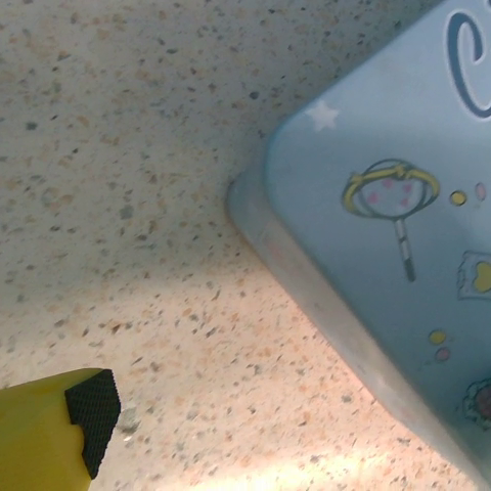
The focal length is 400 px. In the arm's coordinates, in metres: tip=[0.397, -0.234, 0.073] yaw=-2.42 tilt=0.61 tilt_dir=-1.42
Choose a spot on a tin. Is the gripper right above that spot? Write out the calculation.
Tin: at (417, 205)
Where the gripper would land: (254, 340)
Gap right in the picture ≈ 0.017 m
Gap up in the picture ≈ 0.042 m
Picture right, in the arm's axes = (cos(yaw), sin(yaw)) = (cos(-2.42), sin(-2.42)) = (-0.751, -0.661)
Picture up, in the arm's axes = (-sin(yaw), cos(yaw)) = (0.661, -0.751)
Move = gap right · picture right + gap up · picture up = 0.017 · (-0.751, -0.661) + 0.042 · (0.661, -0.751) = (0.015, -0.043) m
Goal = tip + move = (0.397, -0.234) + (0.015, -0.043) = (0.412, -0.277) m
Distance to move = √(0.015² + (-0.043)²) = 0.046 m
Lined up (within 0.02 m)? 0.046 ≥ 0.02, so no
